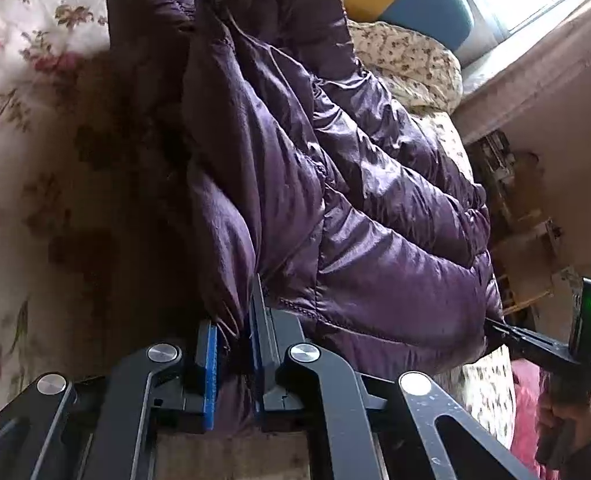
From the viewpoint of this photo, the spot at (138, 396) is 6 cm away.
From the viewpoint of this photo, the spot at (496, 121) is 144 cm away.
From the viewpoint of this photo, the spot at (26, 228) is 11 cm away.
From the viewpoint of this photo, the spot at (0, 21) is 12 cm away.
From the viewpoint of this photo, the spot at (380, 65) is 104 cm away.
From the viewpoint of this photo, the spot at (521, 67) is 123 cm away.
